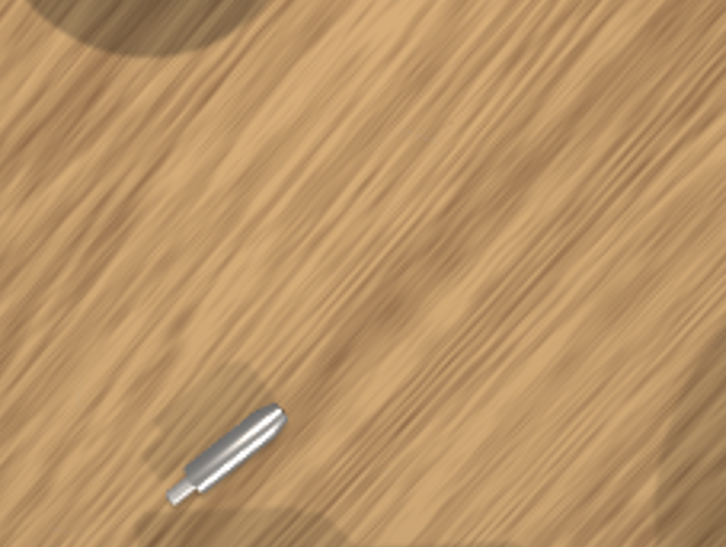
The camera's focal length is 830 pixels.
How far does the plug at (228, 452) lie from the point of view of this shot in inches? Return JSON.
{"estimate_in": 10.6}

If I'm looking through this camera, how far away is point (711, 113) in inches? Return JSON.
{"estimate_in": 11.8}

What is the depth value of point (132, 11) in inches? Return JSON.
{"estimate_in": 10.8}

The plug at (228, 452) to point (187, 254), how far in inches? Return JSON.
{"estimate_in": 2.7}

